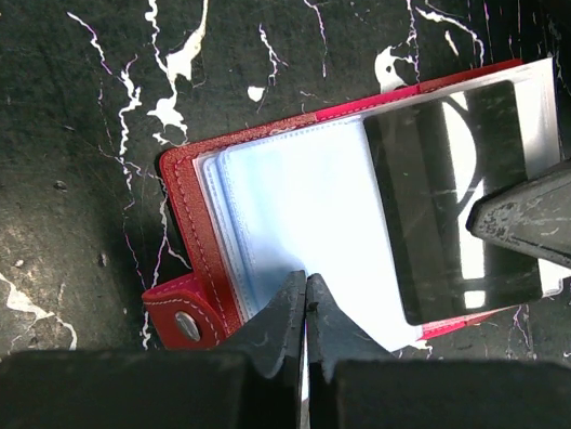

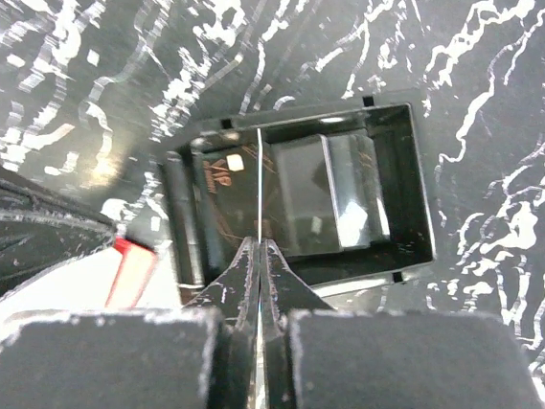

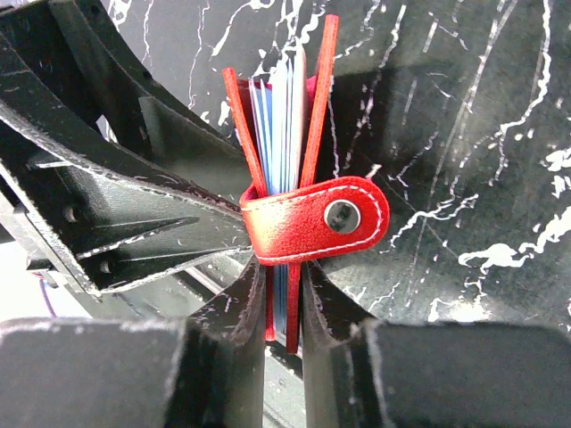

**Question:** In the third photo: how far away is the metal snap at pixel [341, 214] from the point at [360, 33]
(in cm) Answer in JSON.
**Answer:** {"answer_cm": 9.6}

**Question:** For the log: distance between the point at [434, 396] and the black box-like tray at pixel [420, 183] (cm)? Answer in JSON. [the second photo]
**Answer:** {"answer_cm": 22.4}

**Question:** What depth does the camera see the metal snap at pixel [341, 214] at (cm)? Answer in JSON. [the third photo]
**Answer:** {"answer_cm": 10.5}

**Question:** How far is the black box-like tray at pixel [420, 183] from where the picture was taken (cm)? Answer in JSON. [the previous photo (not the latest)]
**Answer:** {"answer_cm": 23.8}

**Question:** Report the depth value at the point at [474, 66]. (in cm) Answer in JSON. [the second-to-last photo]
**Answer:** {"answer_cm": 32.1}

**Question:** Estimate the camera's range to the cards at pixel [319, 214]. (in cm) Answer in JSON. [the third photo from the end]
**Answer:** {"answer_cm": 15.1}

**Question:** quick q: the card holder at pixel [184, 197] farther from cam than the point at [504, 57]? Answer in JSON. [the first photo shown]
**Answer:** {"answer": false}

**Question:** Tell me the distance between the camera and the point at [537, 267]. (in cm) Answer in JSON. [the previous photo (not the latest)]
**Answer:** {"answer_cm": 33.0}

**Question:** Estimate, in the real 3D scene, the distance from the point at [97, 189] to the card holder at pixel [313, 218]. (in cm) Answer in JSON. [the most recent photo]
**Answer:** {"answer_cm": 8.5}

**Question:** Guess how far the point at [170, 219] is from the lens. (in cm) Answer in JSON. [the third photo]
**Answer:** {"answer_cm": 14.4}

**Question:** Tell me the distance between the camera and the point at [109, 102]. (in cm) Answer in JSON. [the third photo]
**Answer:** {"answer_cm": 16.3}

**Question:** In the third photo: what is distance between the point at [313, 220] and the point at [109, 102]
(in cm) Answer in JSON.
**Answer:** {"answer_cm": 12.1}

